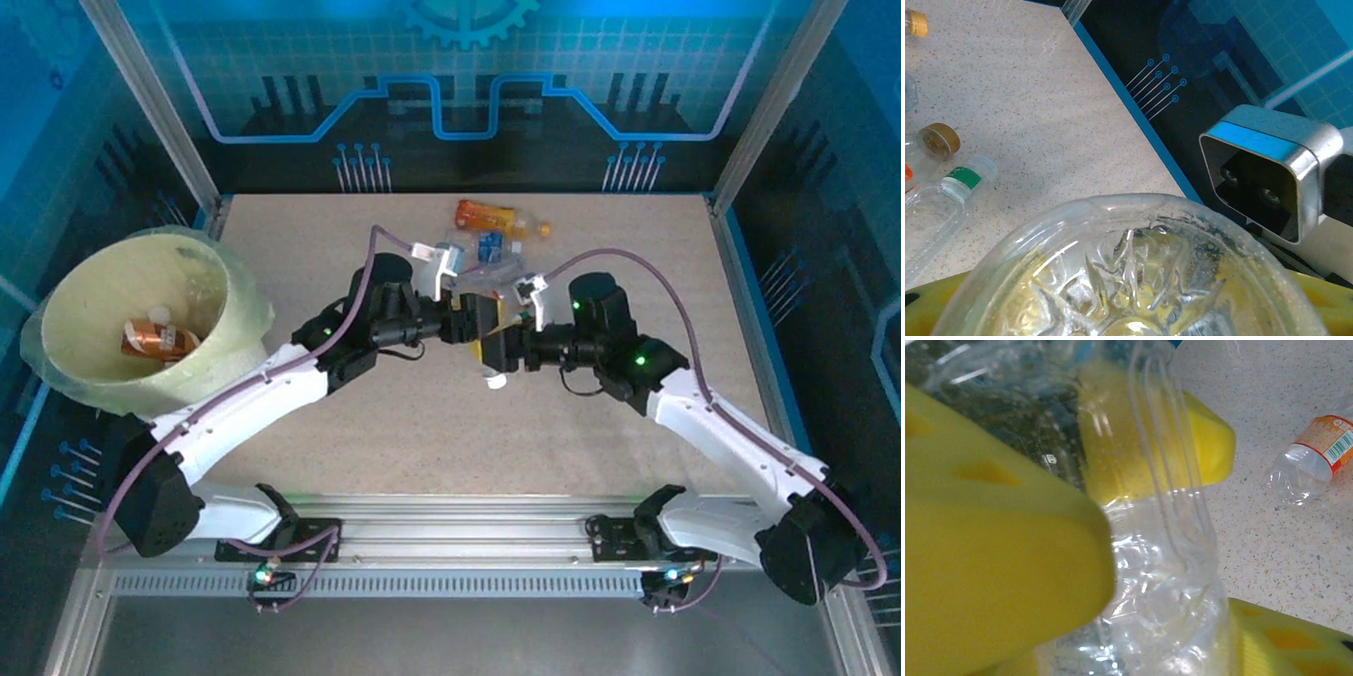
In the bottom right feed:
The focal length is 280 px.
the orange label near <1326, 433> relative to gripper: 19 cm right, 2 cm up, 20 cm forward
